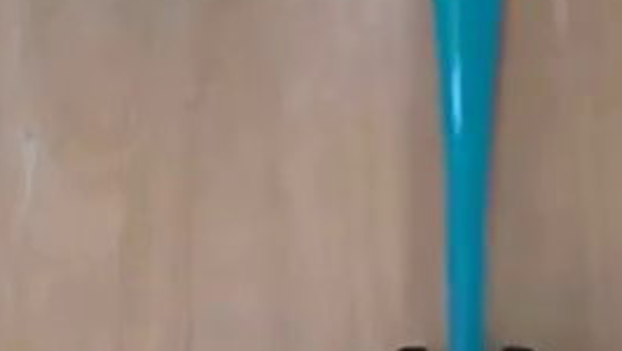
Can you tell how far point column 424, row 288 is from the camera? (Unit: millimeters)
Point column 424, row 288 sits about 94 millimeters away.
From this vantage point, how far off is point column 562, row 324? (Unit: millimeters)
The camera is 89 millimeters from point column 562, row 324.
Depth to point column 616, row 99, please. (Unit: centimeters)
Estimated at 9.5 centimeters.
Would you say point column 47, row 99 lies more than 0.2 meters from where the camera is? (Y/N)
N.
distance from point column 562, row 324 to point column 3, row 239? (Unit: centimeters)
That's roughly 7.7 centimeters.
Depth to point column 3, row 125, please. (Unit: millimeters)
Looks like 116 millimeters.
